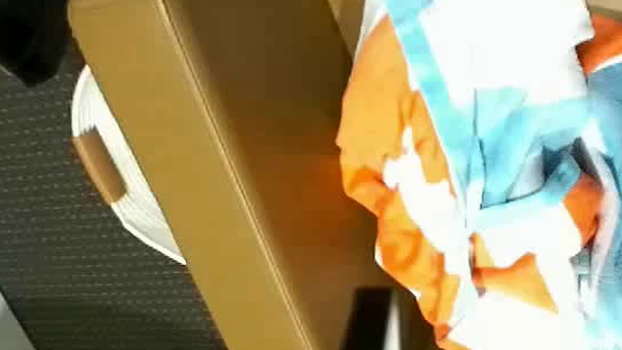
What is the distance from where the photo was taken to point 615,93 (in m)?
0.78

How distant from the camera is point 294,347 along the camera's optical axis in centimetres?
83.6

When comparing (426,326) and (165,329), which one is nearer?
(426,326)

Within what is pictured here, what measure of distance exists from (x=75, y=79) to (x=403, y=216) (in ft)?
3.38

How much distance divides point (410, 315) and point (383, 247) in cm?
19.8

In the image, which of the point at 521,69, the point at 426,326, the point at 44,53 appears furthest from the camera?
the point at 44,53

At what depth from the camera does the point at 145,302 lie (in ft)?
6.36

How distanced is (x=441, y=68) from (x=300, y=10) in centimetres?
19.6

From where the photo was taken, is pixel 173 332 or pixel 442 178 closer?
pixel 442 178

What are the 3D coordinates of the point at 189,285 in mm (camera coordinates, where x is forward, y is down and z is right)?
(1855, 236, -250)

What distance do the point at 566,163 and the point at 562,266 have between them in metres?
0.11

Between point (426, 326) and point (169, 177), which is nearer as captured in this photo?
point (169, 177)

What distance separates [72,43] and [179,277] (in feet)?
1.93

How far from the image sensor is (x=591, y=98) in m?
0.78

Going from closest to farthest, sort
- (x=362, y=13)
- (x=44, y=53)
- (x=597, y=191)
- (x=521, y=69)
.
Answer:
(x=521, y=69) < (x=597, y=191) < (x=362, y=13) < (x=44, y=53)

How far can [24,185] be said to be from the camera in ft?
6.27

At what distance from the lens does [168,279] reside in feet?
6.15

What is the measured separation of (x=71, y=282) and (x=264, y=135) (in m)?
1.34

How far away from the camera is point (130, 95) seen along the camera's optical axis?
0.76 m

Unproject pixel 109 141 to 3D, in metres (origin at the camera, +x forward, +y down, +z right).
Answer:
(1.330, -0.046, -0.289)

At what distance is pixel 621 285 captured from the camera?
0.82 m

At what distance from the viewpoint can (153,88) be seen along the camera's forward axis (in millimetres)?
747

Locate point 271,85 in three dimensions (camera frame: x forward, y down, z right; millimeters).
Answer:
(816, -83, -34)
